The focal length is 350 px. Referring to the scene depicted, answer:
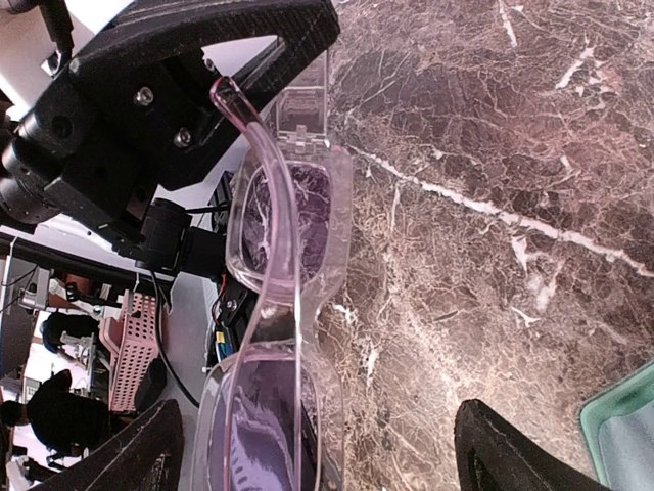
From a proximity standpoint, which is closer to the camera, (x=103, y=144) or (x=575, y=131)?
(x=103, y=144)

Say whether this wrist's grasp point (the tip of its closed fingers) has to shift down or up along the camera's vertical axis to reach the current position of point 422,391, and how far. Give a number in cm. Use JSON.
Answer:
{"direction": "down", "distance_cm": 3.5}

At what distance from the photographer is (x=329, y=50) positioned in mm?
424

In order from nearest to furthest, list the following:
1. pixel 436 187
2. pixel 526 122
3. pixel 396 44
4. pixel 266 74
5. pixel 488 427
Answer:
pixel 488 427
pixel 266 74
pixel 526 122
pixel 436 187
pixel 396 44

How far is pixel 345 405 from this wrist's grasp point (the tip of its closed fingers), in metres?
0.157

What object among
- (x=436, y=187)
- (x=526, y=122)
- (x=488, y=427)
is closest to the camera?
(x=488, y=427)

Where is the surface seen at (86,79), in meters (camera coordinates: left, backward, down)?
(0.071, -0.082, -0.051)

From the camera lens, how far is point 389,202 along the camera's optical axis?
0.852 ft

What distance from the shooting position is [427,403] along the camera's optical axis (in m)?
0.186

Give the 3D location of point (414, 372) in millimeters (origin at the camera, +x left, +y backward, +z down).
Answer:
(-59, -200, 78)

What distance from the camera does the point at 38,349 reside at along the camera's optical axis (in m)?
2.650

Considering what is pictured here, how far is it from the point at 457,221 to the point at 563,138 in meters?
0.084

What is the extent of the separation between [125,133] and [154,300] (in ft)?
2.210

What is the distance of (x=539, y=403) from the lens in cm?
13.5

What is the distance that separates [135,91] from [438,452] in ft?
0.727

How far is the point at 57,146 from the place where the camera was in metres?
0.081

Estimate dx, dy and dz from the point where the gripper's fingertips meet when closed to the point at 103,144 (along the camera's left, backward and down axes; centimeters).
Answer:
(7.2, -0.6, -8.6)

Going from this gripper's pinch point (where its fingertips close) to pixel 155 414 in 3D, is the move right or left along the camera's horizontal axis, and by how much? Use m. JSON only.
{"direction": "left", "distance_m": 0.044}

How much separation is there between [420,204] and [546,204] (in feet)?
0.298

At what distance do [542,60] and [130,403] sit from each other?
3.013ft

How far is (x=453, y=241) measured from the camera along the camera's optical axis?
8.08 inches

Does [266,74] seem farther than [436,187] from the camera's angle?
No

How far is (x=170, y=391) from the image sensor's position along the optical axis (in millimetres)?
554

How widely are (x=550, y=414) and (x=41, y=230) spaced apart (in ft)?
2.572

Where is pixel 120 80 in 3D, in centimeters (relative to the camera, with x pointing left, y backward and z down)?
(6.1, -8.7, -5.1)

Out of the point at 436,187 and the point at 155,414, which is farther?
the point at 436,187

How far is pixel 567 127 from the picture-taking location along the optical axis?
6.12 inches
